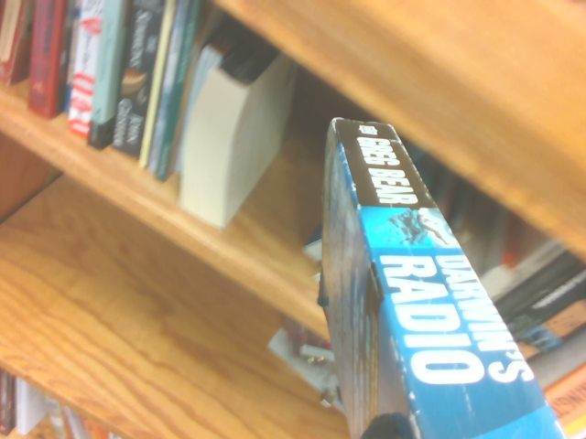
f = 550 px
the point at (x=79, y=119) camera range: 47.7cm
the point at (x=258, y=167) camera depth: 56.3cm
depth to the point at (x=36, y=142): 46.7cm
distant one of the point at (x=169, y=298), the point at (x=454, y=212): the point at (x=169, y=298)
